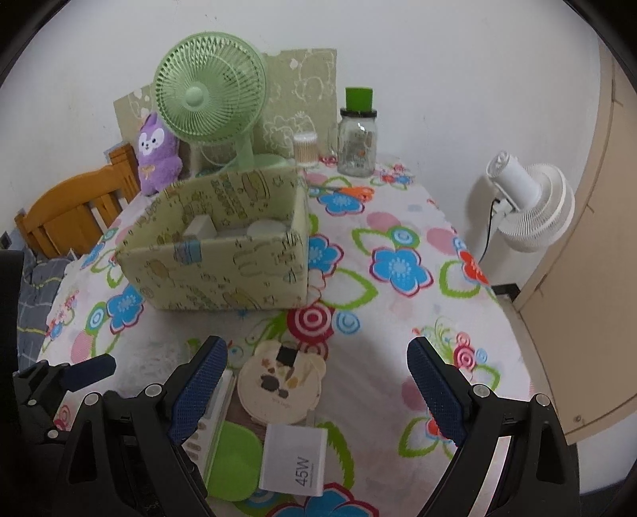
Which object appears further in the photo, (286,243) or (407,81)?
(407,81)

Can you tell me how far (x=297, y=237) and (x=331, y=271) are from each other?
0.11 metres

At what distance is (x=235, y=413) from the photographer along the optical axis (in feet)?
0.59

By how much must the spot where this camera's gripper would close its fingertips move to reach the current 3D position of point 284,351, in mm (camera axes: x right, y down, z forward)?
(-30, 36, 85)

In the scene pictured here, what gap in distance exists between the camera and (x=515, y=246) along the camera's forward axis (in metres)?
0.50

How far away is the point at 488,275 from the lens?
3.262 feet

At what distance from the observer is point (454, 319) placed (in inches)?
9.28

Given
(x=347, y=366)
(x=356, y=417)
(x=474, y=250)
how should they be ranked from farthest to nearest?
1. (x=474, y=250)
2. (x=347, y=366)
3. (x=356, y=417)

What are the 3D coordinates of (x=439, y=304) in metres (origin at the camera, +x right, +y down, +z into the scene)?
(0.139, 0.036, 0.251)

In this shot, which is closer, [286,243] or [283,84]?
[286,243]

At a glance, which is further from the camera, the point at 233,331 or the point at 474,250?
the point at 474,250

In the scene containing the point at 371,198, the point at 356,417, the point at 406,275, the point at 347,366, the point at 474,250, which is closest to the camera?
the point at 356,417

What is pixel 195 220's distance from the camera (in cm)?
30.7

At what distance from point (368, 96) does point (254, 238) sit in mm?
365

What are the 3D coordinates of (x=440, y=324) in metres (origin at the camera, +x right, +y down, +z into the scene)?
(0.132, 0.055, 0.233)

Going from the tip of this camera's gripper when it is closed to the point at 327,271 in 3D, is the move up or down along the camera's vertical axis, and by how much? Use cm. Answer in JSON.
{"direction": "up", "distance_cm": 3.8}

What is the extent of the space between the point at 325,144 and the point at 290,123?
10.3cm

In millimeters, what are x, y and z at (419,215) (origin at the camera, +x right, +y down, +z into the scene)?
(168, -93, 371)

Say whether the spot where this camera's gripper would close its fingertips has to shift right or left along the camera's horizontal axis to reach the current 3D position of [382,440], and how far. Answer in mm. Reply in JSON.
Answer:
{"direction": "right", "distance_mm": 53}

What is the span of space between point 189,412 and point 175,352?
16.8cm

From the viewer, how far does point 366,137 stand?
406mm

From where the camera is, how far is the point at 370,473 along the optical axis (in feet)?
0.46

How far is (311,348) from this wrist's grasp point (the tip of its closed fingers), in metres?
0.10

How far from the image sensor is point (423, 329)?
231 mm

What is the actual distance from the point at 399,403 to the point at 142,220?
33.0 cm

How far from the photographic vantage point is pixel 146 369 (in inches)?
7.37

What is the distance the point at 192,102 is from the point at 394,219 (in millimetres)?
371
